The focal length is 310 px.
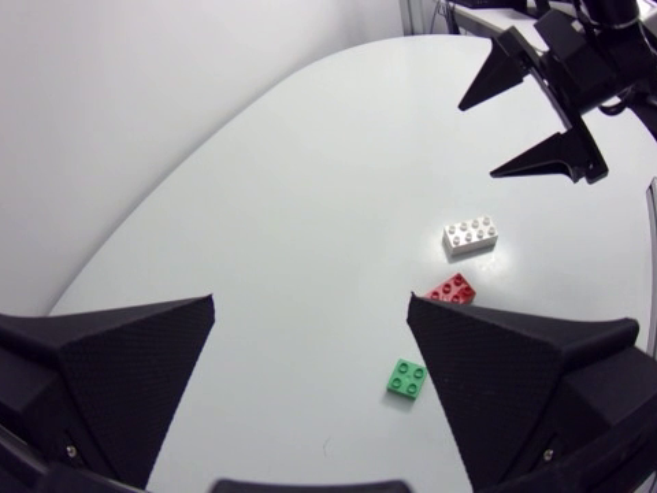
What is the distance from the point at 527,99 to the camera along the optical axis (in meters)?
0.496

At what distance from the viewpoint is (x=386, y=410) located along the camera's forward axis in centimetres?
27.3

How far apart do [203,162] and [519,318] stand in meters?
0.631

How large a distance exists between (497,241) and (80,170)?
689 millimetres

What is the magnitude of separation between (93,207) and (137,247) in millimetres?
142

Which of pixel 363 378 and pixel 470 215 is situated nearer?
pixel 363 378

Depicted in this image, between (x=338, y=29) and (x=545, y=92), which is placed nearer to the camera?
(x=545, y=92)

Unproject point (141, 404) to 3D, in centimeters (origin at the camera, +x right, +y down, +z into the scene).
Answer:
(-4.6, 4.1, 6.1)

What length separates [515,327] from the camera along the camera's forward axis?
5.8 cm

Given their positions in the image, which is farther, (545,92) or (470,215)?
(470,215)

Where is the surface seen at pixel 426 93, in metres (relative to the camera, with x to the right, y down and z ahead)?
(0.207, -0.309, 0.564)

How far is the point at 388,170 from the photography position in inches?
17.97

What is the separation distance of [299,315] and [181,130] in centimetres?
49.2

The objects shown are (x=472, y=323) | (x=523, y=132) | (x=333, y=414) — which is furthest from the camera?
(x=523, y=132)

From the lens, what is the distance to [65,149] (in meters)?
0.387

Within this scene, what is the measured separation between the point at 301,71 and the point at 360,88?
224 millimetres

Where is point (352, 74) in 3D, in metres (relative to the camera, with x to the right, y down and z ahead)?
(0.064, -0.414, 0.673)

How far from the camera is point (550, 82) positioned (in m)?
0.176

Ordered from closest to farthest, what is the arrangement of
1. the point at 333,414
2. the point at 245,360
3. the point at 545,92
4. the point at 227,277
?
the point at 545,92 < the point at 333,414 < the point at 245,360 < the point at 227,277

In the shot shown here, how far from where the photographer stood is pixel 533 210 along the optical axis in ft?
1.175

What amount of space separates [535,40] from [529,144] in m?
0.638

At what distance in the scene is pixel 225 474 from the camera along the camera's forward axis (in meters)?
0.255

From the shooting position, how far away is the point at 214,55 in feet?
1.840
